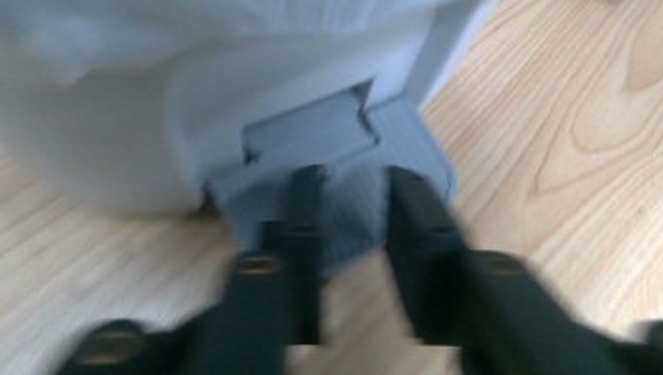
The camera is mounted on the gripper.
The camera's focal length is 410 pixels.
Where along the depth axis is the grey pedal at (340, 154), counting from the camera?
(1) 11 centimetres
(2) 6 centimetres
1
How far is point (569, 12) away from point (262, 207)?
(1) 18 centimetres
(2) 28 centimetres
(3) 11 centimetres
1
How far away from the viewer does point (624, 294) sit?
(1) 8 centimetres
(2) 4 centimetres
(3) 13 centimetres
3
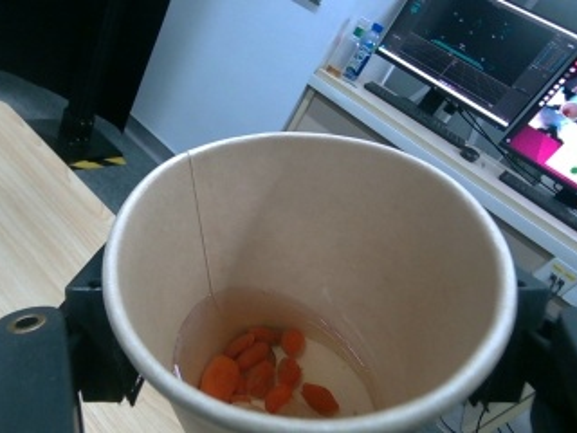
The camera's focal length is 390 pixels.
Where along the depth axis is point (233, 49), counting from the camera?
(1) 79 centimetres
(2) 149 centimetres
2
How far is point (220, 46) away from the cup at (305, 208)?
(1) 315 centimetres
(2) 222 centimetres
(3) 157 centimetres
3
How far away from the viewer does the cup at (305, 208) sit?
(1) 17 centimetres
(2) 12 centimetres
2
